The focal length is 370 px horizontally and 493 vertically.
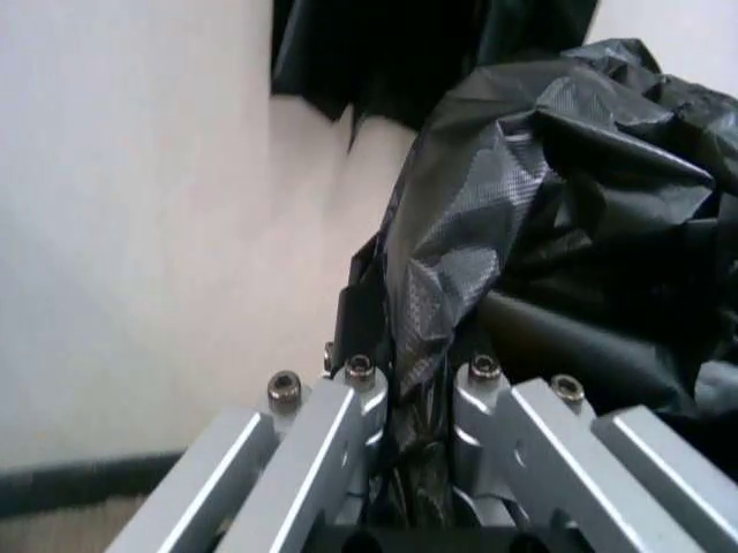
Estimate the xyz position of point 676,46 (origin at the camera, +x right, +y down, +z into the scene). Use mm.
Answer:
(368, -210, 435)

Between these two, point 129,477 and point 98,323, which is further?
point 129,477

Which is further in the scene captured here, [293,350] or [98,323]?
[293,350]

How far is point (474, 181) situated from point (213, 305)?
1.206ft

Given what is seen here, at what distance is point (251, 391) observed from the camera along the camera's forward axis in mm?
466

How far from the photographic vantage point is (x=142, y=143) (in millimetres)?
323

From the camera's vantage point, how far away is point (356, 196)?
40.3 cm

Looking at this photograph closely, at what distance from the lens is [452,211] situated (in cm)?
9.3

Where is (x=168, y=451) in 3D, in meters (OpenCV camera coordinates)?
(-0.251, 0.162, 0.468)

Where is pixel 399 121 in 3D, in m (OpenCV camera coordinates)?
(0.034, -0.122, 0.377)

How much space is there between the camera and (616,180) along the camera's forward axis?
115 millimetres

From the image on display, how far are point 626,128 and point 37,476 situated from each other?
59.0cm

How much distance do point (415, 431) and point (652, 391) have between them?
3.96 inches

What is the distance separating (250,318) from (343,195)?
0.150 m

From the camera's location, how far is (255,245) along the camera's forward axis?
392 mm

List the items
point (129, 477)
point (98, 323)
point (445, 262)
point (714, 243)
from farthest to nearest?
point (129, 477)
point (98, 323)
point (714, 243)
point (445, 262)

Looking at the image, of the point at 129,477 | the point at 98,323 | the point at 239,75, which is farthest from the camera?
the point at 129,477

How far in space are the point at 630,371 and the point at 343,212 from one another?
12.18 inches

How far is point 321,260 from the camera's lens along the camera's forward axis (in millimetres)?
422

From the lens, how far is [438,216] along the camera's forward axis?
0.310 feet

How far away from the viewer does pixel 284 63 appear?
30.3cm

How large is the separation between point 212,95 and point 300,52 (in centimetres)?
8.5
